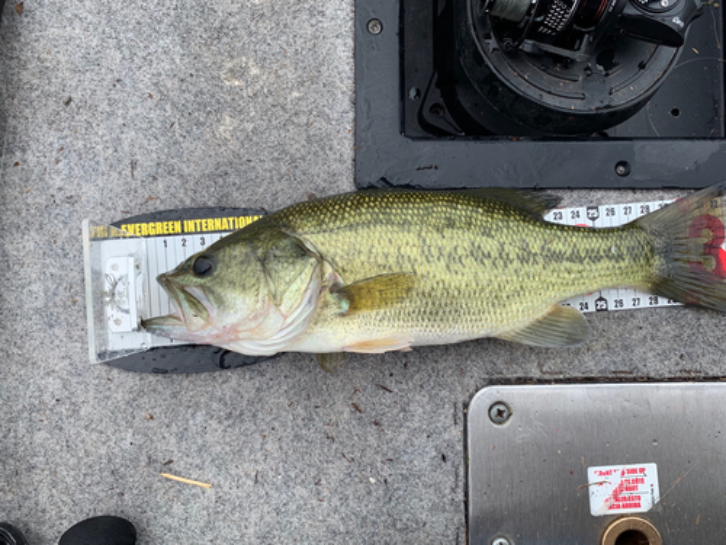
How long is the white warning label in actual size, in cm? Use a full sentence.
In the real world, the longest dimension of the white warning label is about 3.9 cm.
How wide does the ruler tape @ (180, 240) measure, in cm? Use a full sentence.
Side to side, the width of the ruler tape @ (180, 240) is about 8.2 cm.
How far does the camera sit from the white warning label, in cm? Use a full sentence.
The depth of the white warning label is 37.9 cm.
